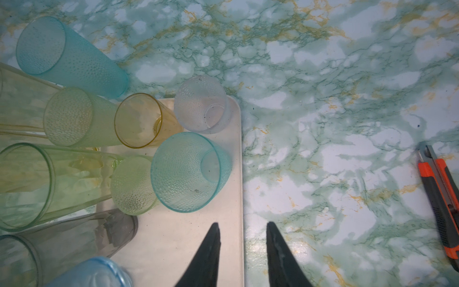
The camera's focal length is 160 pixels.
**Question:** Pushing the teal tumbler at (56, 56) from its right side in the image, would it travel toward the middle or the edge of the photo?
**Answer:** the edge

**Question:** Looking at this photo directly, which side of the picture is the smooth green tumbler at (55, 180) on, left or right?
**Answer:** left

